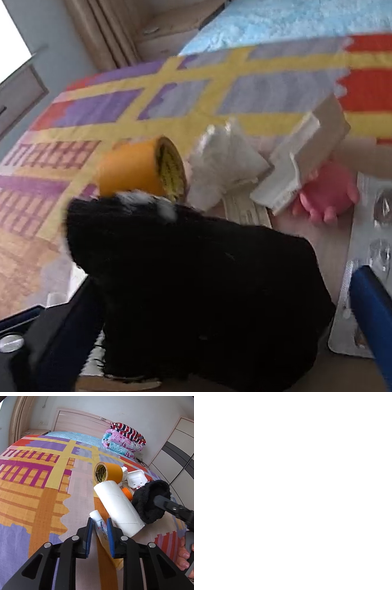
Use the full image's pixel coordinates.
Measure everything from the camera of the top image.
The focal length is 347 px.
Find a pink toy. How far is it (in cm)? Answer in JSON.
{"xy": [323, 195], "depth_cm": 16.5}
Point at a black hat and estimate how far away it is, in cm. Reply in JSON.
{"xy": [205, 296], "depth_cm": 10.0}
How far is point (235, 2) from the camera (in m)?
1.618
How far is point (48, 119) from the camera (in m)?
0.423
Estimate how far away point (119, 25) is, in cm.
164.0
